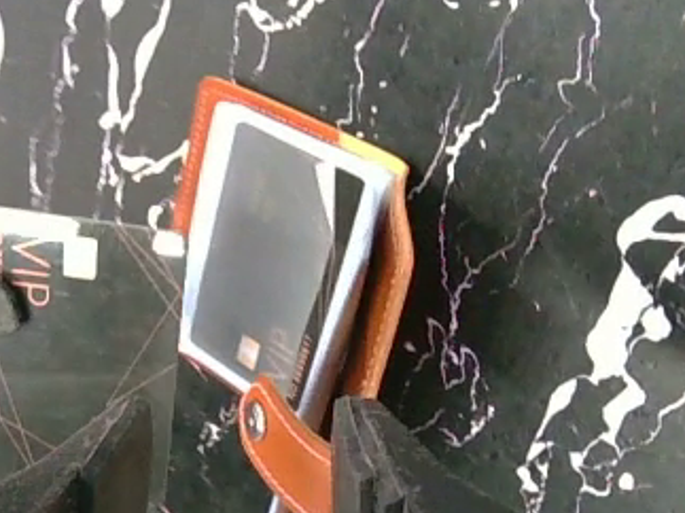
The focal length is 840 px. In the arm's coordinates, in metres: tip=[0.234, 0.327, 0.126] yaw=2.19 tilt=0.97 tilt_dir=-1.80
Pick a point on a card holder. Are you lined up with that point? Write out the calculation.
Card holder: at (291, 456)
Spot straight below the gripper: (524, 317)
Error right in the image: about -0.014 m
Error up in the image: about -0.021 m
Image right, in the arm's axes = (cos(yaw), sin(yaw)) = (cos(2.19), sin(2.19)) = (-0.580, 0.814)
Image up, in the arm's axes = (-sin(yaw), cos(yaw)) = (-0.814, -0.580)
Move = error right * image right + error up * image up = -0.014 * (-0.580, 0.814) + (-0.021) * (-0.814, -0.580) = (0.025, 0.001) m
Goal = tip + move = (0.234, 0.327) + (0.025, 0.001) = (0.259, 0.328) m
Distance to move = sqrt(0.025^2 + 0.001^2) = 0.025 m
Lined up (within 0.02 m)? 0.025 >= 0.02, so no
